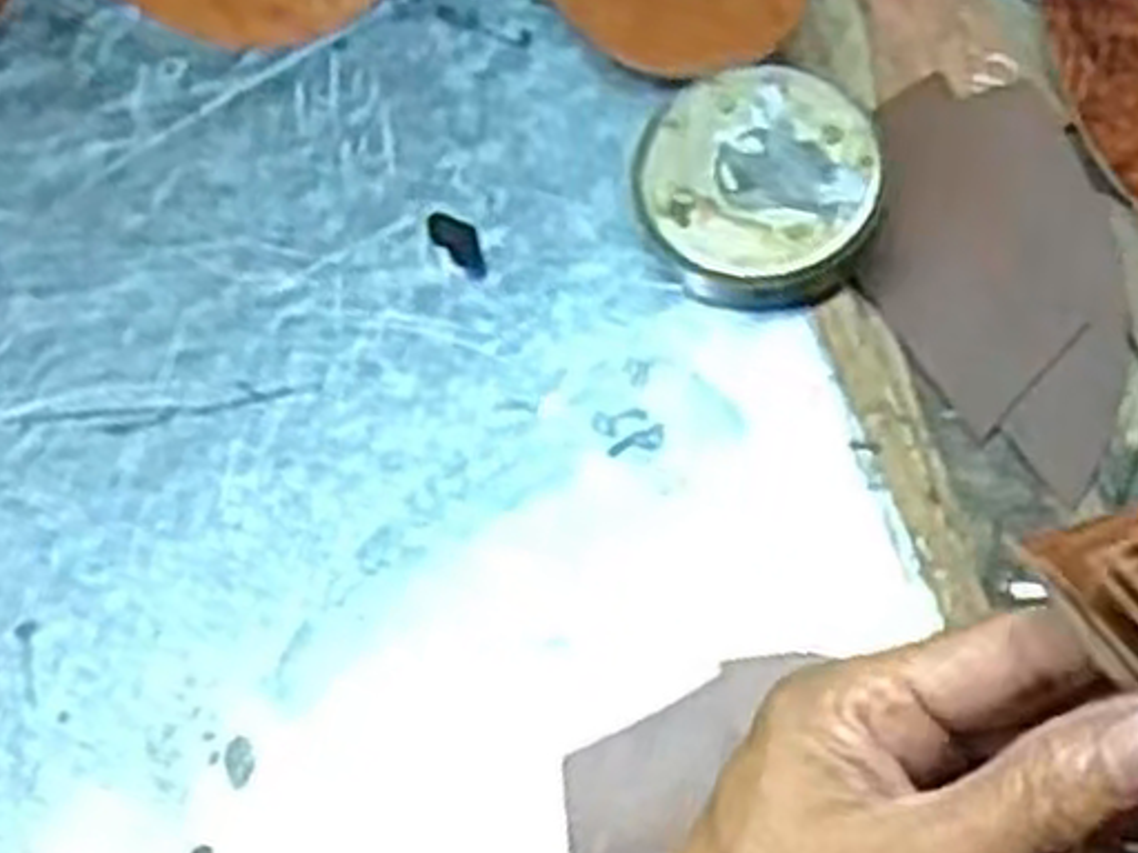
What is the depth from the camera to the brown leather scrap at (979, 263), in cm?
55.1
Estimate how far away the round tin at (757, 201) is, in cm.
53.5
